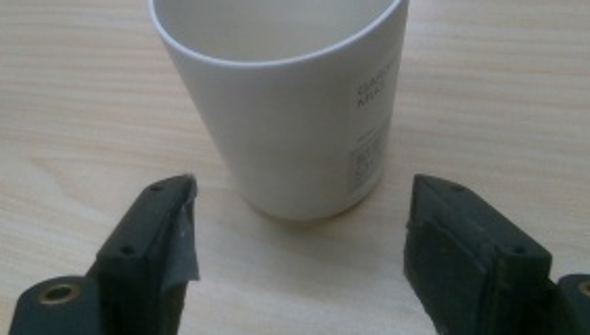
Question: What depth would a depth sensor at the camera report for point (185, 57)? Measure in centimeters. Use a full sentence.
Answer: The distance from the camera to point (185, 57) is 12.0 cm.

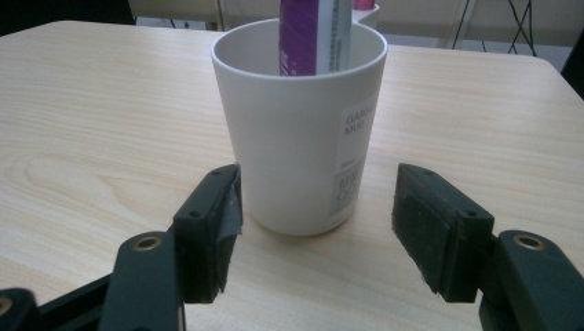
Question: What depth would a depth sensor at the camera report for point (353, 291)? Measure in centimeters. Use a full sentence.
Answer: The distance from the camera to point (353, 291) is 14.6 cm.

